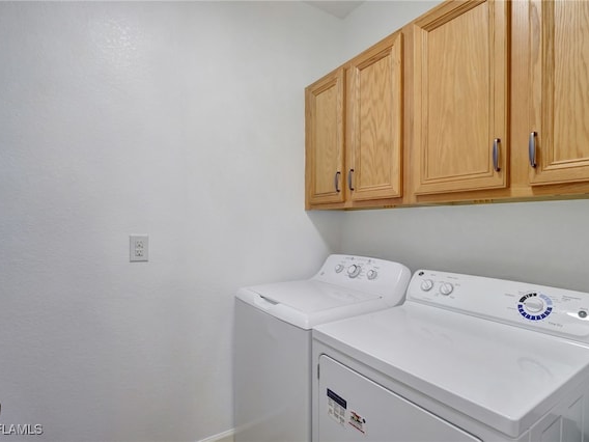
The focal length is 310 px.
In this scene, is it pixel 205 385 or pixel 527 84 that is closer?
pixel 527 84

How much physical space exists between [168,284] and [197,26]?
1.33m

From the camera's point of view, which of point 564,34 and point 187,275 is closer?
point 564,34

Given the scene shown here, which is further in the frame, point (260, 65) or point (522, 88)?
point (260, 65)

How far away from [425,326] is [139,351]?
1.31 m

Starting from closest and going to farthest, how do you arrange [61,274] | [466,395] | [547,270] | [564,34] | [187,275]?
[466,395] < [564,34] < [547,270] < [61,274] < [187,275]

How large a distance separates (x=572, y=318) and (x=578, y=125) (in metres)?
0.57

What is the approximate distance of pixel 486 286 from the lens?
1163mm

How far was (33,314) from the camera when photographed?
133 centimetres

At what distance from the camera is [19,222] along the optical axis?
1302 millimetres

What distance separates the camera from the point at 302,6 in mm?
1950

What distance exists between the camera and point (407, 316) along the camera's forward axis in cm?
125

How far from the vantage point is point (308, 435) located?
1.11m

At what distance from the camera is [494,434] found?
619mm

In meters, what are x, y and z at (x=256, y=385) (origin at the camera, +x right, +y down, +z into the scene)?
(-0.18, 0.77, 1.47)

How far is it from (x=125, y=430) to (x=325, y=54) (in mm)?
2382

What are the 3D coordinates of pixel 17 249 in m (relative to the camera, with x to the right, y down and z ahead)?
(-1.12, 0.12, 1.30)

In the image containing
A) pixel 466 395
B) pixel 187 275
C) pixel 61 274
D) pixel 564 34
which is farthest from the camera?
pixel 187 275

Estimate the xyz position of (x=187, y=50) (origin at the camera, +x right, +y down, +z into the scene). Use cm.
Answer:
(-55, -87, 161)

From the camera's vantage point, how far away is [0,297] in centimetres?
128

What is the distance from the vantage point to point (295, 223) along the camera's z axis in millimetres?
1941

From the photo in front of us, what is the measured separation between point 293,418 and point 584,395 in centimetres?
91

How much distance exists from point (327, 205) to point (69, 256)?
1.25m
